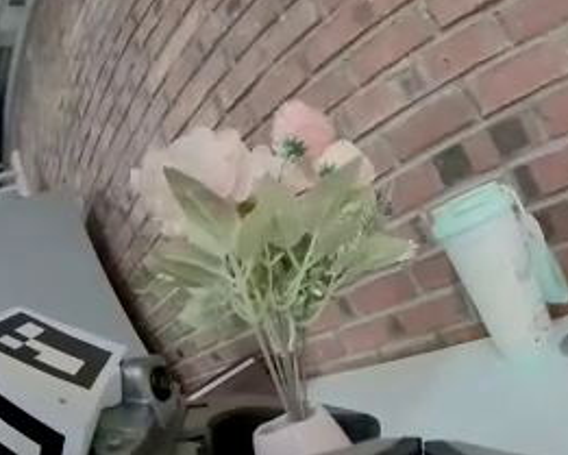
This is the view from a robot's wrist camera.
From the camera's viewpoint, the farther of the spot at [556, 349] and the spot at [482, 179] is the spot at [482, 179].
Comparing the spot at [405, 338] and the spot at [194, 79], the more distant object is the spot at [194, 79].
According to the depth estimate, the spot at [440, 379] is 34 cm from the camera.
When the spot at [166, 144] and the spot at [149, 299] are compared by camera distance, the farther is the spot at [149, 299].
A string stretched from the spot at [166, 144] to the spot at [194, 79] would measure 16 cm.
